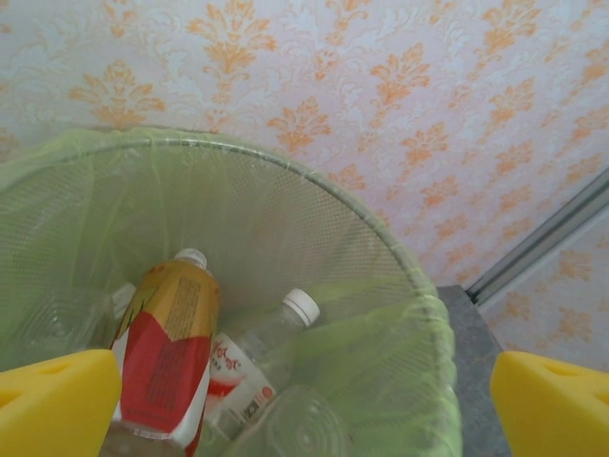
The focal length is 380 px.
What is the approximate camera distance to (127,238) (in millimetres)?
289

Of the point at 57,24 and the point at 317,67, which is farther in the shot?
the point at 317,67

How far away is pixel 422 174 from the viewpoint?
0.420 metres

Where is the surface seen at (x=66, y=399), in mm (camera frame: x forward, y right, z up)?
(74, -47, -34)

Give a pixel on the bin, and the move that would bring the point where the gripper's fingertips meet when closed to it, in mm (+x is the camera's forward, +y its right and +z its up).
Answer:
(381,239), offset (174, 57, 28)

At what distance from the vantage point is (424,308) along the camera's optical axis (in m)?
0.231

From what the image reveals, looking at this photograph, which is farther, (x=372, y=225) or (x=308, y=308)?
(x=308, y=308)

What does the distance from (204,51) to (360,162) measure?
18.5 cm

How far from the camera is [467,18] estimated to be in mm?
288

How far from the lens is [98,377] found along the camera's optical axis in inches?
3.34

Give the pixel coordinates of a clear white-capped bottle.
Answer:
(272, 333)

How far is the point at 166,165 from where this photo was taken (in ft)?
0.878

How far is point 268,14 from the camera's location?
0.805 feet

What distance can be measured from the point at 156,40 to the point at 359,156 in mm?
206

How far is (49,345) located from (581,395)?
0.924 ft

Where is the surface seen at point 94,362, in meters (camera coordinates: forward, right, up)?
(0.083, -0.046, -0.030)

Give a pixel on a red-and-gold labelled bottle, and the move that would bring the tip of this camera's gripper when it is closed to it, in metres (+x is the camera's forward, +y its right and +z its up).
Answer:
(166, 333), offset (0.141, -0.086, -0.031)

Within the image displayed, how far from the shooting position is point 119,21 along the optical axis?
0.224 m

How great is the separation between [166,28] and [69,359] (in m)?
0.219

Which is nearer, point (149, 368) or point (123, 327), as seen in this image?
point (149, 368)
